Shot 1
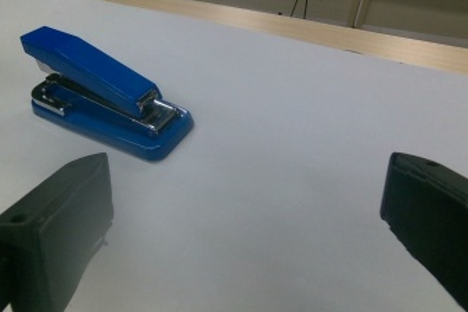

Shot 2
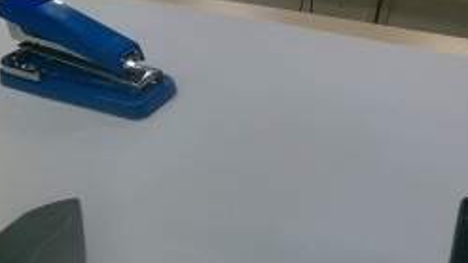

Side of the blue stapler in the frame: left.
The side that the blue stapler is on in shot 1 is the left.
